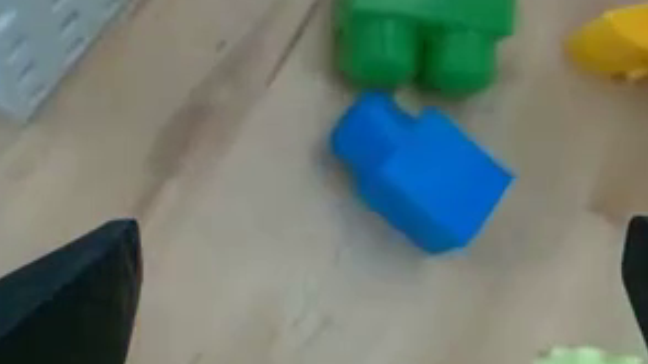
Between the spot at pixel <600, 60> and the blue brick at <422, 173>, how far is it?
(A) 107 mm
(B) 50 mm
A
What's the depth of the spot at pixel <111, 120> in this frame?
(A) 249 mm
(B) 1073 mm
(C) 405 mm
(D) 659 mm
A
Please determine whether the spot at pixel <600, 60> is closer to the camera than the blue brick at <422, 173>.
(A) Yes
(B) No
B
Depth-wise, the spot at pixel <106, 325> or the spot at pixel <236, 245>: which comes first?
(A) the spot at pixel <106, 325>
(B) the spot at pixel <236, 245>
A
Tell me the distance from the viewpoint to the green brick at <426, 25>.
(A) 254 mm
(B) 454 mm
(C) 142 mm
A
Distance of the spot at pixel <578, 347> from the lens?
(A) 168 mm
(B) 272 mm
B
